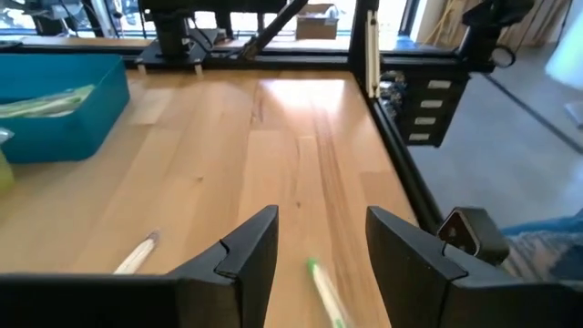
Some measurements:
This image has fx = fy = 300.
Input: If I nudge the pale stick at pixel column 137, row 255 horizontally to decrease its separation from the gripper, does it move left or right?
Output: Right
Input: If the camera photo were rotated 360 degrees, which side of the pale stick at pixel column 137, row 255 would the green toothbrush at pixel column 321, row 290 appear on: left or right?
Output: Right
